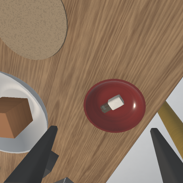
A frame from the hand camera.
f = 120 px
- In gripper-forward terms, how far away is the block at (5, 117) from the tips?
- approximately 3.1 centimetres
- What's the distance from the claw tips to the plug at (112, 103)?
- approximately 5.7 centimetres
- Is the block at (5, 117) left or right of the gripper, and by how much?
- left by 13.3 centimetres
